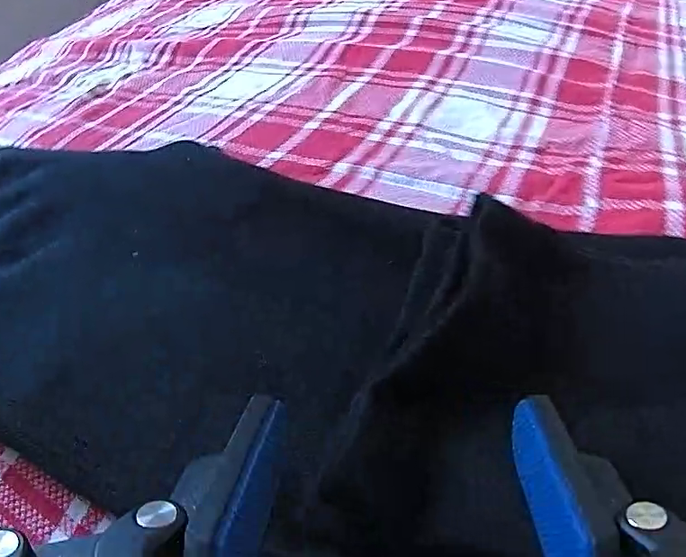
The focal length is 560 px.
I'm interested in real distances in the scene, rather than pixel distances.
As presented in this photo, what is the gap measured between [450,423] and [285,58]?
336mm

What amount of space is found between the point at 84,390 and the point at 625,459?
177 mm

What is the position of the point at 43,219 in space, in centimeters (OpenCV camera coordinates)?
(-15.2, -2.8, 24.9)

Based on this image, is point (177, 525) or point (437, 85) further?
point (437, 85)

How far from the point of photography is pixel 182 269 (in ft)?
0.705

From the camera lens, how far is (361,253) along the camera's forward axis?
20.6cm

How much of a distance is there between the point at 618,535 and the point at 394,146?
0.247 m

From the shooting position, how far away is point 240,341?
18.7 centimetres

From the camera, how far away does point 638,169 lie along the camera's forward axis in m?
0.243

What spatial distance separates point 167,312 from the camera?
0.200 meters

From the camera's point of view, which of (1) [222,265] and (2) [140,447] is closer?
(2) [140,447]

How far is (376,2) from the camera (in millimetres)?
480

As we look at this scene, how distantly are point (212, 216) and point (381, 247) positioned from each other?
0.077 m

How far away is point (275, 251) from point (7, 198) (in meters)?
0.172

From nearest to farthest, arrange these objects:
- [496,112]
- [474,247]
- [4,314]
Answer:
[474,247] < [4,314] < [496,112]

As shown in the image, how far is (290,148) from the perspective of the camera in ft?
0.974

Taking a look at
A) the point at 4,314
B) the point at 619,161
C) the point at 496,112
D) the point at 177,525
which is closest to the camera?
the point at 177,525

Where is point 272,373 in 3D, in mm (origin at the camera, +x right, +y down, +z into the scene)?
(-23, 31, 176)

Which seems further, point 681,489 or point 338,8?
point 338,8

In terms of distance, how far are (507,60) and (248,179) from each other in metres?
0.233

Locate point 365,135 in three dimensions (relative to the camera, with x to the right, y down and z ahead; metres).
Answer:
(0.012, -0.079, 0.301)

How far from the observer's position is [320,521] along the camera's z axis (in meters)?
0.134

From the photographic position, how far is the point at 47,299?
0.703ft
